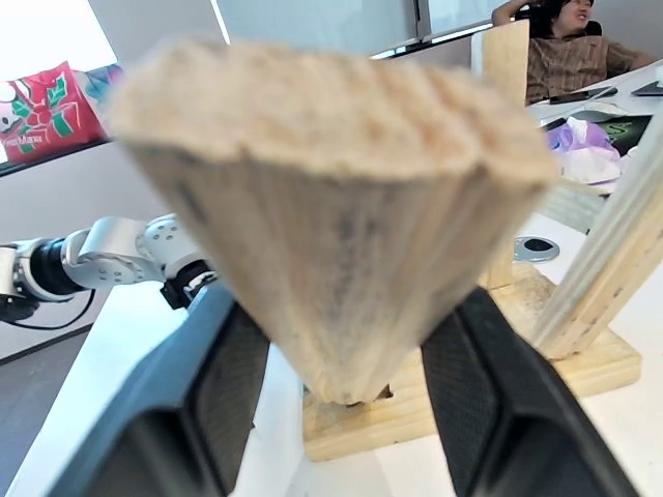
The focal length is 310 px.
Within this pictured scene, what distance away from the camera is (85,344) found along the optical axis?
17.26 inches

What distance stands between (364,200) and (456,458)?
6.0cm

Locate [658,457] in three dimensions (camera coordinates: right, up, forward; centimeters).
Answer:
(19.1, -11.5, 17.9)

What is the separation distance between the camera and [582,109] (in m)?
0.772

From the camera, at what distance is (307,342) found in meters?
0.075

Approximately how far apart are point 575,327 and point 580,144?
0.396 meters

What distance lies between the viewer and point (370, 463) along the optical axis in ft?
0.730

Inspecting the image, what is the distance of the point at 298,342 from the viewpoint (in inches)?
3.00

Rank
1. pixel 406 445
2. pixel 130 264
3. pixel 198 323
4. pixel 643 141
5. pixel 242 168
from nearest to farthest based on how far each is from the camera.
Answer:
pixel 242 168
pixel 198 323
pixel 643 141
pixel 406 445
pixel 130 264

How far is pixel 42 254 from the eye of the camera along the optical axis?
0.318 m

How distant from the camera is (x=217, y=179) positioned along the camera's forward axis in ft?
0.142

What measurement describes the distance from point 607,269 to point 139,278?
1.190ft

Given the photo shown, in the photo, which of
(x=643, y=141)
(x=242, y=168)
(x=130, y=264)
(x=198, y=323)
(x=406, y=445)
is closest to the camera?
(x=242, y=168)

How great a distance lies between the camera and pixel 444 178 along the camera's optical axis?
0.044 metres

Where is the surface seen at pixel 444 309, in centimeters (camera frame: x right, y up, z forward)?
(2.3, -1.0, 6.6)

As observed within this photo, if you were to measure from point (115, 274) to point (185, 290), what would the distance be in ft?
0.273

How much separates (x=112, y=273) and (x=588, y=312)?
1.260 feet

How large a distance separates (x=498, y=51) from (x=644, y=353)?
0.798ft

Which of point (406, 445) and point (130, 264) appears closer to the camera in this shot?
point (406, 445)

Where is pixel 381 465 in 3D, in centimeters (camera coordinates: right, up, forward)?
(3.2, -14.0, 21.9)

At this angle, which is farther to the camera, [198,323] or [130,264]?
[130,264]

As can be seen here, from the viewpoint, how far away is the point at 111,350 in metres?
0.409

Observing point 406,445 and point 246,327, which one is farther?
point 406,445
